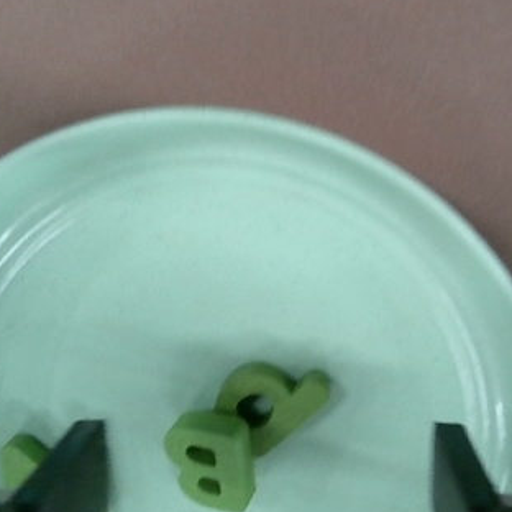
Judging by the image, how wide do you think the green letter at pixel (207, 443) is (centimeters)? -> 2.4 cm
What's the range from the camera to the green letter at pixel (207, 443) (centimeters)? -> 18.3 cm
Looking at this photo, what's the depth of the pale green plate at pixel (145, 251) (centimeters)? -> 18.9 cm
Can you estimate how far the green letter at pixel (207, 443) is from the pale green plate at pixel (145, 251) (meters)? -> 0.059 m
